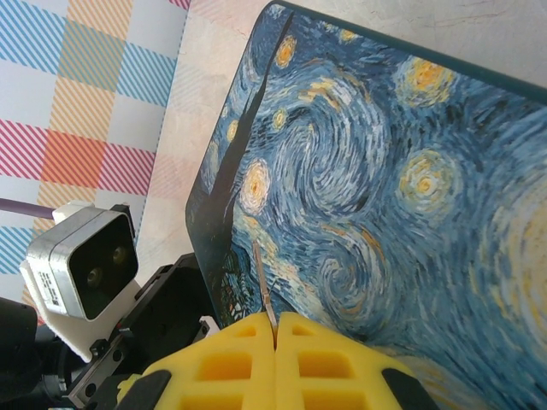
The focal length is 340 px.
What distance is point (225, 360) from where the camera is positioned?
0.071 m

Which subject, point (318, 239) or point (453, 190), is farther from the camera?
point (318, 239)

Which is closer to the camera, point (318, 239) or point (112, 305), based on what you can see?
point (318, 239)

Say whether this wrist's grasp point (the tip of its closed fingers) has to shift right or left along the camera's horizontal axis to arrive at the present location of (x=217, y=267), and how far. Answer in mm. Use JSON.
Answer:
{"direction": "left", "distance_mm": 26}

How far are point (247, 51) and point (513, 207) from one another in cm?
14.1

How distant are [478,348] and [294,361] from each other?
0.035 m

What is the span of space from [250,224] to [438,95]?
3.30 inches

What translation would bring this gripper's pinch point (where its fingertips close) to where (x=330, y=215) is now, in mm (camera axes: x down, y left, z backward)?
(-32, -16, -7)

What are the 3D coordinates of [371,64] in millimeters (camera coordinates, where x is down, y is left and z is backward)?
(-40, -29, -95)

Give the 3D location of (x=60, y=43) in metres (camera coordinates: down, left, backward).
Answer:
(-0.256, 0.328, -0.522)

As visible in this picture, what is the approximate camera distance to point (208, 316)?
0.754 ft

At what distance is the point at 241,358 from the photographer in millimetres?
71

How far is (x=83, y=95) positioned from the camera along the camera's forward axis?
55.7 cm

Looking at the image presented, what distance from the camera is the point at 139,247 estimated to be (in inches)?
23.19

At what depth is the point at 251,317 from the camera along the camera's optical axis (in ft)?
0.287

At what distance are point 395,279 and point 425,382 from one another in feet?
0.071

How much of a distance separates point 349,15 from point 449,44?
3.30 inches

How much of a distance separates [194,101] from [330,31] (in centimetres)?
36.5

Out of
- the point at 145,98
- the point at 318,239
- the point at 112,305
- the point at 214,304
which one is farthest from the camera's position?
the point at 145,98

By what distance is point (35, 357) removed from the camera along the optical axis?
18.6 centimetres

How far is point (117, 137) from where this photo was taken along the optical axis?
603mm

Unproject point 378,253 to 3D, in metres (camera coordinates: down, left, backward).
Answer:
(0.012, -0.027, -0.084)

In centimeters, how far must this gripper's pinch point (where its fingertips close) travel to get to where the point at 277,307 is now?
2.2

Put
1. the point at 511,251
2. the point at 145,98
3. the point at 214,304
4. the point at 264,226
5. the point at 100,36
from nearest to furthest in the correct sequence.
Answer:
the point at 511,251 → the point at 264,226 → the point at 214,304 → the point at 100,36 → the point at 145,98

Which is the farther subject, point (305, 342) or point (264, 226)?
point (264, 226)

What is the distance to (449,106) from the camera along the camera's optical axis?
0.073 meters

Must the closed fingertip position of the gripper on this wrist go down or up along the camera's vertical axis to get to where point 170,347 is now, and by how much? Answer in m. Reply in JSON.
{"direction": "down", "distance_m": 0.048}
